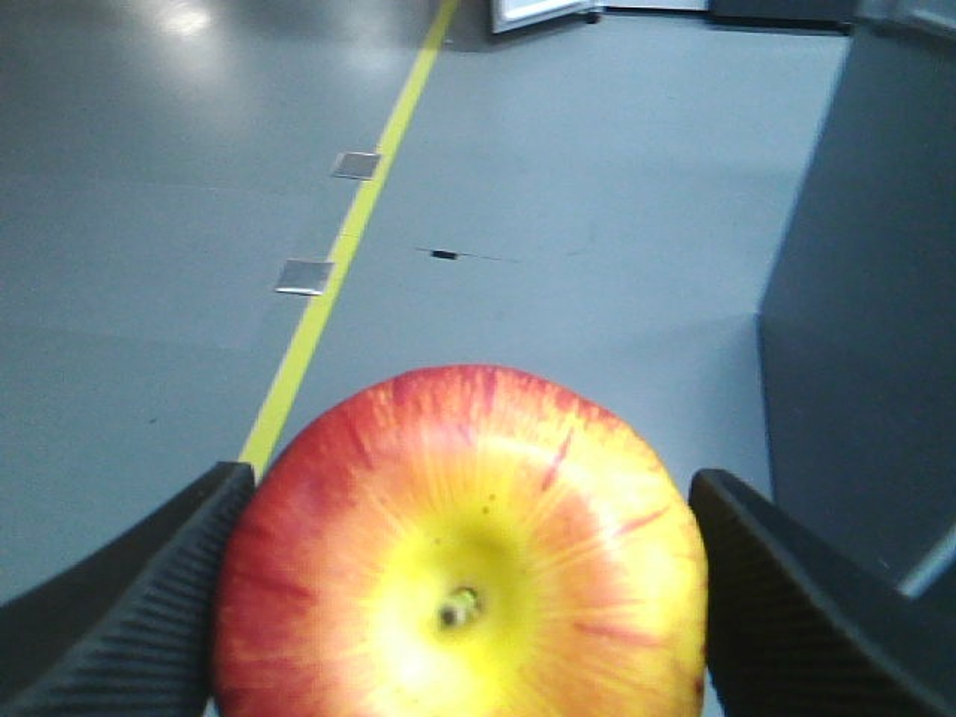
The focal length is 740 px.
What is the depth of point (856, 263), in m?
1.009
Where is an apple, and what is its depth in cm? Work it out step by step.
Position in the image: (466, 545)
Edges: (230, 541), (701, 541)
Apparent size = 701 - 230 = 471 px
Actual size: about 7.3 cm
Depth = focal length * actual size / apparent size = 740 * 7.3 / 471 = 11.5 cm
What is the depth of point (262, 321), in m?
1.682
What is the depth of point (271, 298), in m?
1.734
